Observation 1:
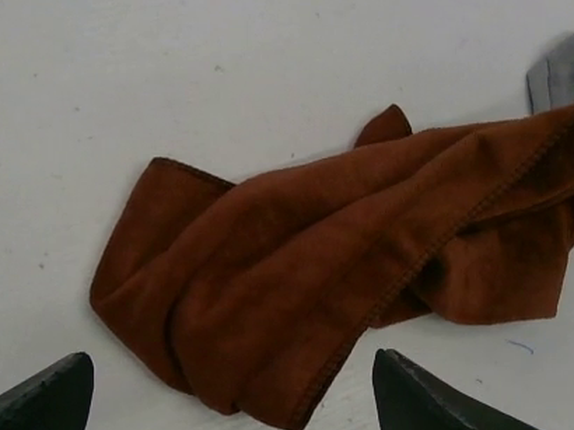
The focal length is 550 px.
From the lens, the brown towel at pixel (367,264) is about 0.294 m away.
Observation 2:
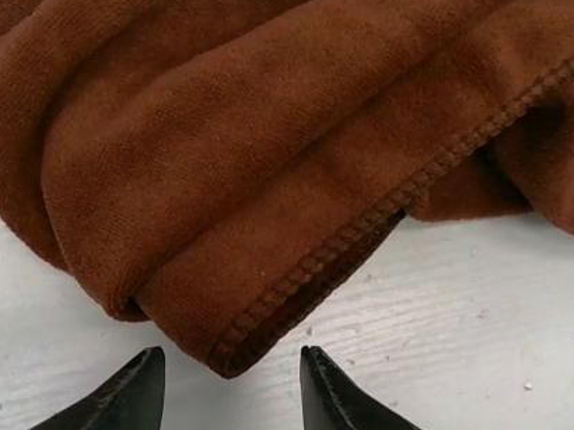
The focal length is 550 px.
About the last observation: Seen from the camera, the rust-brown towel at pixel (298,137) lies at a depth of 0.149 m.
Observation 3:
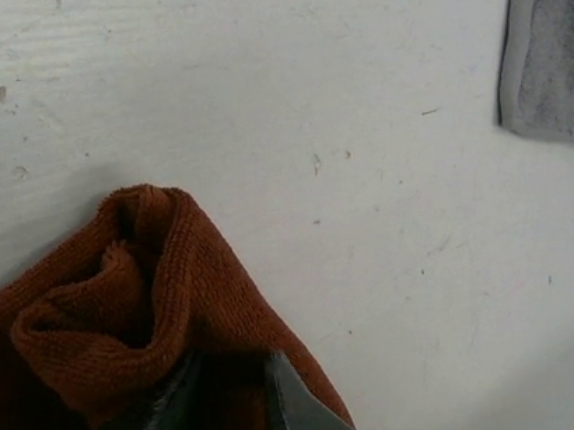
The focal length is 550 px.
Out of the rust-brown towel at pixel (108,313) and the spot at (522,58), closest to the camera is the rust-brown towel at pixel (108,313).
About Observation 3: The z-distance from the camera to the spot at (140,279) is 0.130 m.
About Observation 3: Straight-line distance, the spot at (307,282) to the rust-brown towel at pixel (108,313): 0.087 m.
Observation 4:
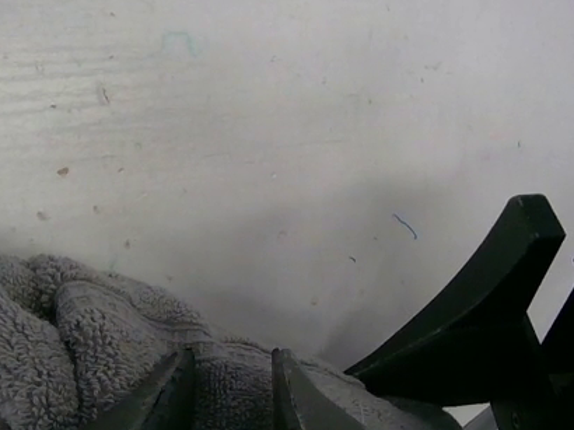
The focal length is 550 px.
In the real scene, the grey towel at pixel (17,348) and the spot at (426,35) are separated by 0.259 m, point to point.
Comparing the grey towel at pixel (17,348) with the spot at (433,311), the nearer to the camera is the grey towel at pixel (17,348).
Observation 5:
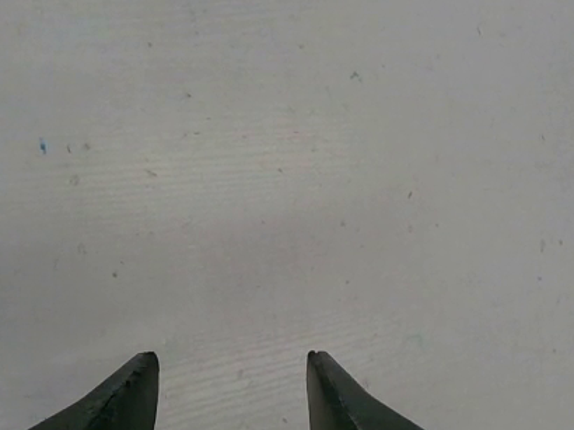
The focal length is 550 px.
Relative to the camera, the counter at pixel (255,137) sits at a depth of 0.272 m.
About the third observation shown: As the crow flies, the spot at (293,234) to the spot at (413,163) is 0.066 m.
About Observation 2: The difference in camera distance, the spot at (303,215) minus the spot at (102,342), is -0.025 m.
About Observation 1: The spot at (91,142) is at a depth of 0.304 m.
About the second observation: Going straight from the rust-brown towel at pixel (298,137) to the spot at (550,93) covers 0.076 m.
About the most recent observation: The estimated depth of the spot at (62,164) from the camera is 0.237 m.
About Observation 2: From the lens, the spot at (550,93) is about 0.164 m away.
